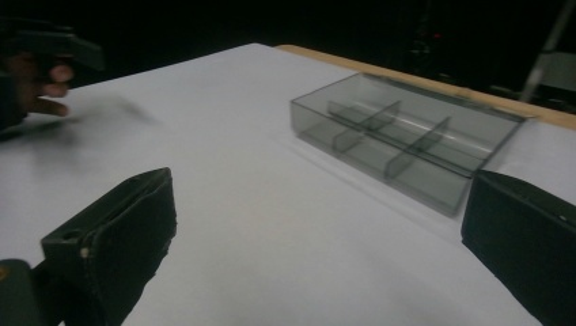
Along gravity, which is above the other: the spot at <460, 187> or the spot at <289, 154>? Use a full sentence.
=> Of the spot at <460, 187> and the spot at <289, 154>, the spot at <460, 187> is higher.
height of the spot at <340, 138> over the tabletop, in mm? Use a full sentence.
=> The spot at <340, 138> is 29 mm above the tabletop.
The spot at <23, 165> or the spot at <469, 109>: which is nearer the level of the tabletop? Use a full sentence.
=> The one that's lower is the spot at <23, 165>.
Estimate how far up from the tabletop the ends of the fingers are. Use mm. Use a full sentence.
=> The tool tip's height over the tabletop is 105 mm.
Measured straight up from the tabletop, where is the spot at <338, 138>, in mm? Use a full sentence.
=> The spot at <338, 138> is 28 mm above the tabletop.
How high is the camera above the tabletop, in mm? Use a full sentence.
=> The camera is 177 mm above the tabletop.
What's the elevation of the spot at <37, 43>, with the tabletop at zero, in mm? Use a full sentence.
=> Measured up from the tabletop, the spot at <37, 43> is at 107 mm.
